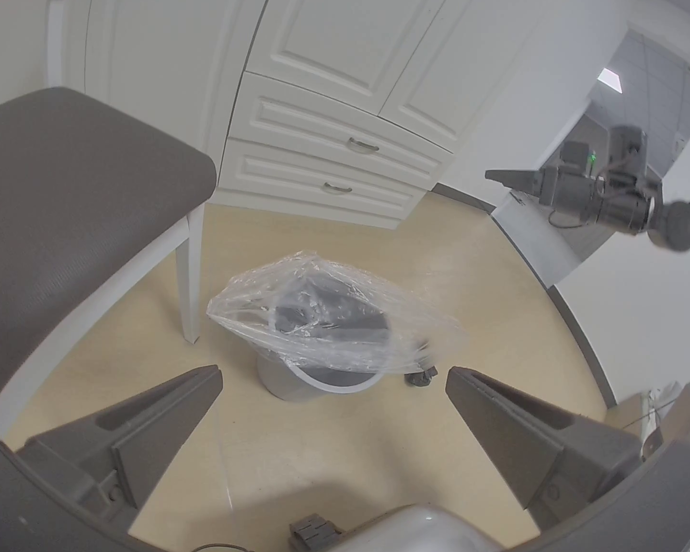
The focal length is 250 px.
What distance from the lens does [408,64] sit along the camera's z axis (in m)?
0.529

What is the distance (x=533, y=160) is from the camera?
1.802 metres

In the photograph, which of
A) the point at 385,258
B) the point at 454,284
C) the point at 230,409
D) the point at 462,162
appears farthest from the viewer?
the point at 462,162

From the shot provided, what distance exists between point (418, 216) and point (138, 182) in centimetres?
141.6

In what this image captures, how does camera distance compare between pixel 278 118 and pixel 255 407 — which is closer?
pixel 255 407

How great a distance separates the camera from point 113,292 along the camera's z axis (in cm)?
16.3

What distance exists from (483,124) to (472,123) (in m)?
0.940

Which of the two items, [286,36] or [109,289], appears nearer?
[109,289]

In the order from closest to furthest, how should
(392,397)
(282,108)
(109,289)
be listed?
(109,289) → (282,108) → (392,397)

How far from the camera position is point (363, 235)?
1.034 meters

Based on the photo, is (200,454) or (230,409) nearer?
(200,454)

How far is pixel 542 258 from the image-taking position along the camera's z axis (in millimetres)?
2067

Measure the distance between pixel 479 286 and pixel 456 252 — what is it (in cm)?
23.5

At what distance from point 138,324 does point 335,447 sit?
514 millimetres

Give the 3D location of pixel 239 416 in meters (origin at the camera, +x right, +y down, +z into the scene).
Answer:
(-0.212, 0.295, 0.454)

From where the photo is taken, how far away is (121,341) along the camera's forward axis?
404mm

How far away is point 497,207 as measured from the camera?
2.280 metres

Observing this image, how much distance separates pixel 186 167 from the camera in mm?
189

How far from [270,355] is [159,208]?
10.06 inches

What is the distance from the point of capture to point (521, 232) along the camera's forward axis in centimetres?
222.8

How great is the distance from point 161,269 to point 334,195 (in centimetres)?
61.3

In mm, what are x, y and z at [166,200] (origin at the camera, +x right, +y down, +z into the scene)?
(-145, -58, 165)

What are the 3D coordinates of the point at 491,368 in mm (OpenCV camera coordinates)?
(591, 383, 905)
